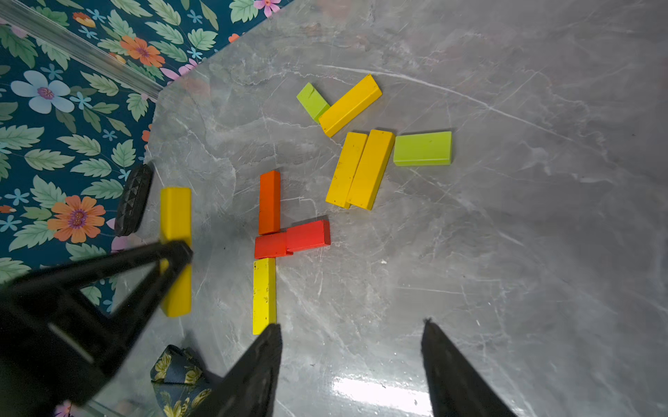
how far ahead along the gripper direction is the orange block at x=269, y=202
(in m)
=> Roughly 0.246 meters ahead of the tips.
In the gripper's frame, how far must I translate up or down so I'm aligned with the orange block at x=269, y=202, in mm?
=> For the arm to point straight at the orange block at x=269, y=202, its up/down shift in the tool frame is 64 millimeters down.
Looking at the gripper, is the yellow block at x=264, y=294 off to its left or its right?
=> Left, as far as I can tell.
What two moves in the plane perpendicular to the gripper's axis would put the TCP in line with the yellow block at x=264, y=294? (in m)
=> Go 0.106 meters to the left and 0.152 meters down.
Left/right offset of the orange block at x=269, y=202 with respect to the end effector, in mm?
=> Best guess: 109 millimeters to the left.
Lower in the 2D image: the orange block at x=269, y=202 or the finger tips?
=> The finger tips are lower in the 2D image.
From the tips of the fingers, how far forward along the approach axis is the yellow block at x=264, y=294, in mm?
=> 166 millimeters ahead.
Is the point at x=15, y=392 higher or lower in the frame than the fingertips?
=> The point at x=15, y=392 is lower in the frame.
